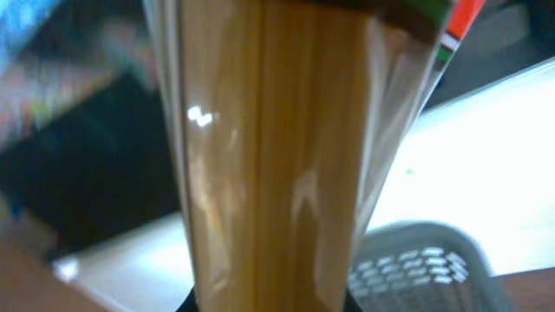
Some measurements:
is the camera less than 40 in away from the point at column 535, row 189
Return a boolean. true
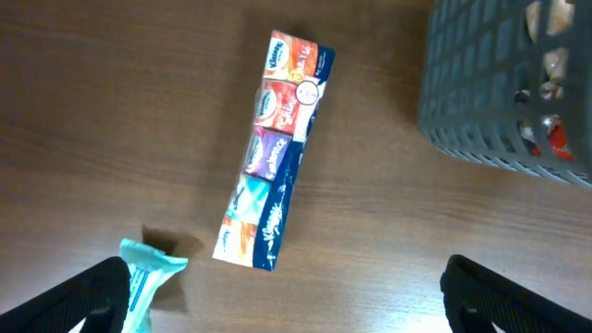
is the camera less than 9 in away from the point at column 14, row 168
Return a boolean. false
